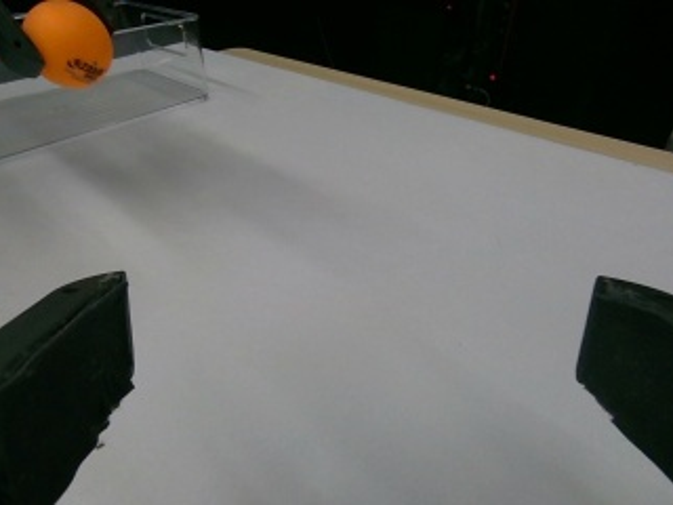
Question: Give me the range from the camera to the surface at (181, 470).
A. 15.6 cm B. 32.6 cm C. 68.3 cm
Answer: A

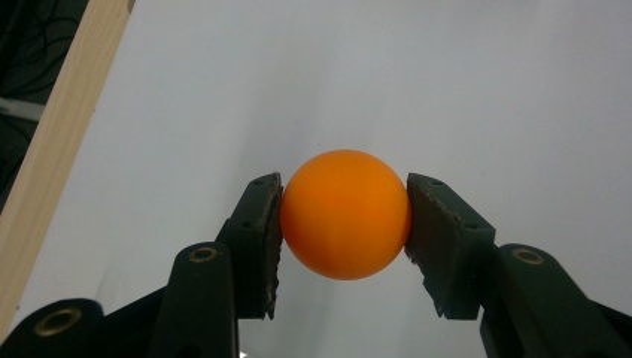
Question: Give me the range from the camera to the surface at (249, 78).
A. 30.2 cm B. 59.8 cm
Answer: A

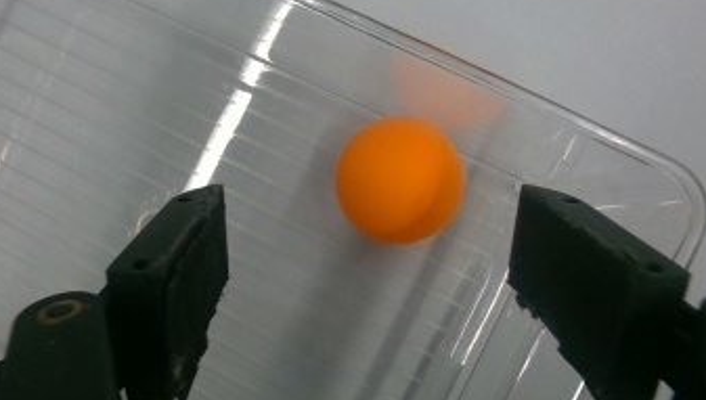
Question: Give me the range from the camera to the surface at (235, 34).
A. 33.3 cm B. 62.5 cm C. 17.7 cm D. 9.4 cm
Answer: C

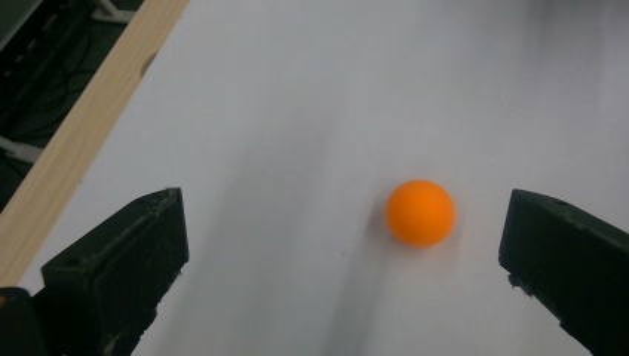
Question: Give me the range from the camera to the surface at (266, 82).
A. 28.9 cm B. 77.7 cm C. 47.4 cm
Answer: A

